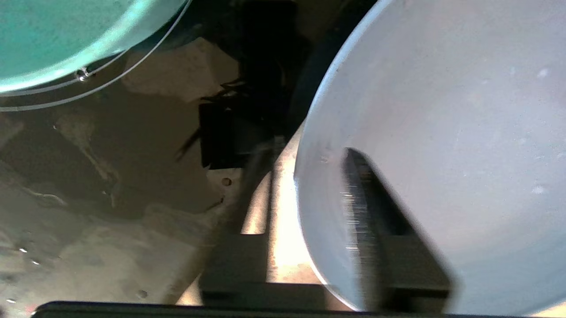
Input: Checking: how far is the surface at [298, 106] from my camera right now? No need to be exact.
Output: 14 cm
